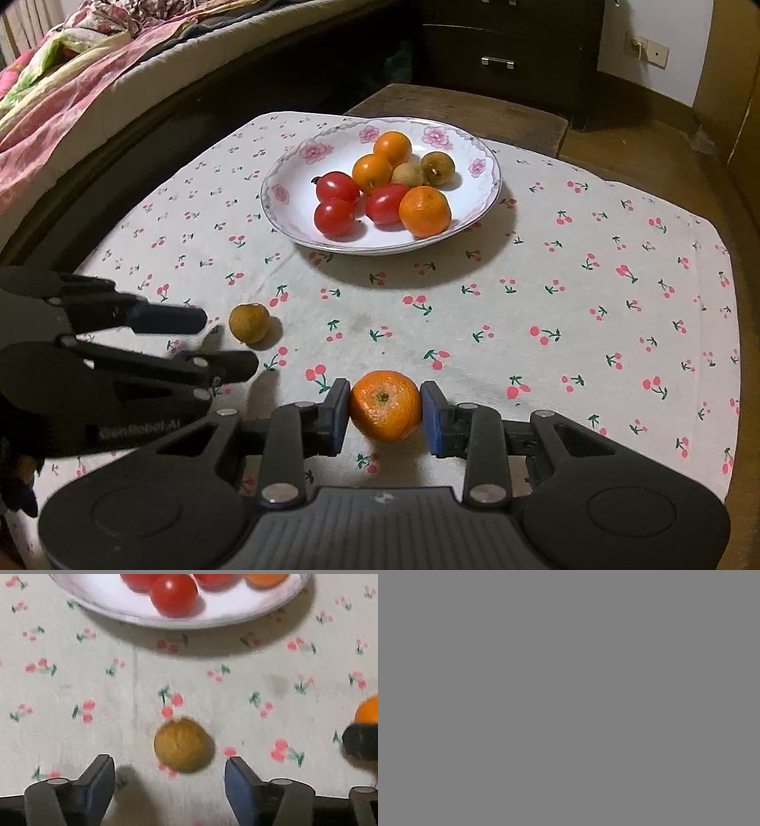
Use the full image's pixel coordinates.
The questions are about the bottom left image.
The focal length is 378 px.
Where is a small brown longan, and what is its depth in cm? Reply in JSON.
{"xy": [183, 746], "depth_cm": 16.9}
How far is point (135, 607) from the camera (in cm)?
23.1
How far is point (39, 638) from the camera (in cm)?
22.7
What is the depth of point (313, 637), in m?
0.23
